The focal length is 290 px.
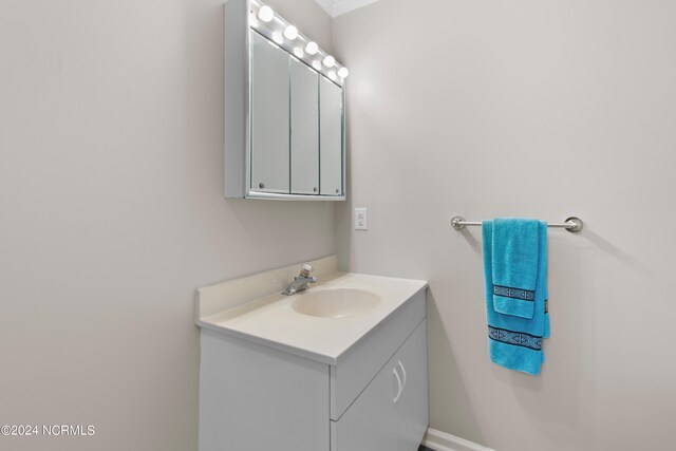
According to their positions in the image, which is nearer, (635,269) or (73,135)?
(73,135)

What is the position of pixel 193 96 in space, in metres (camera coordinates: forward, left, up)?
(0.96, 0.48, 0.42)

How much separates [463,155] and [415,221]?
362 millimetres

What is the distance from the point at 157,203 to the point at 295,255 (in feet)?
2.13

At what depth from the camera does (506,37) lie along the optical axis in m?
1.21

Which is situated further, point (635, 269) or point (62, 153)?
point (635, 269)

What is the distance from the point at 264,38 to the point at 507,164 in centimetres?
108

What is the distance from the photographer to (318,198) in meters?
1.33

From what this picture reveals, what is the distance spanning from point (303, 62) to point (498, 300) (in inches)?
50.2

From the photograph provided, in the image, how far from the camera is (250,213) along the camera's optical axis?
3.80 feet

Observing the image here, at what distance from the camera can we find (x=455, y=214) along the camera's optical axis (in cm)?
132

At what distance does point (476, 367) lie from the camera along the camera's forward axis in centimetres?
129

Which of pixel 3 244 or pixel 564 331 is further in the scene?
pixel 564 331

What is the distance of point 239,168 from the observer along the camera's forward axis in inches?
39.5

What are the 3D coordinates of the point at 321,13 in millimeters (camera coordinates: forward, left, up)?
(1555, 87, 1133)

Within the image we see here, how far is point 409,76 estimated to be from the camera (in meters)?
1.42

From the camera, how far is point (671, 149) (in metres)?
0.97

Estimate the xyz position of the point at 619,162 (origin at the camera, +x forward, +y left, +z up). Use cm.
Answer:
(104, -100, 23)

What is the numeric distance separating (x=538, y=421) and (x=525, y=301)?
0.53 metres

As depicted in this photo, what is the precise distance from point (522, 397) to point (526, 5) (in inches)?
62.9

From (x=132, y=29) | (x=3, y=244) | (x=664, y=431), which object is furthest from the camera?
(x=664, y=431)

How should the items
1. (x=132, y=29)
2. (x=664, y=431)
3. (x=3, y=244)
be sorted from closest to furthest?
(x=3, y=244) → (x=132, y=29) → (x=664, y=431)

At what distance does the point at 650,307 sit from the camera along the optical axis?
1016mm
